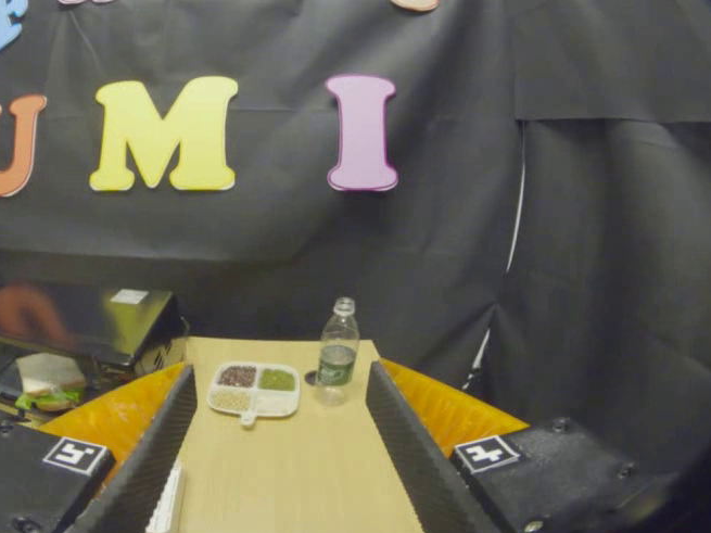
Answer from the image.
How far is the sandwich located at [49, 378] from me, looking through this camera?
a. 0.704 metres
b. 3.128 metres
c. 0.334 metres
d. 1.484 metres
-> c
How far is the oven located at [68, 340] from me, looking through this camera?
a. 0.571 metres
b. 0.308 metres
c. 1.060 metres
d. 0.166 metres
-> b
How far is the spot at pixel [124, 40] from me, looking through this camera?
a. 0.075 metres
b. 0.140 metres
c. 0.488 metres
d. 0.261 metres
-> c
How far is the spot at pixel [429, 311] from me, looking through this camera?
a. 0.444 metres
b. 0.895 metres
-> b
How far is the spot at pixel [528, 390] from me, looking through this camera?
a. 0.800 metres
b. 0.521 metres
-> a
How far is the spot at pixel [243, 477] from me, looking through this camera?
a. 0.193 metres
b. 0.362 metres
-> b
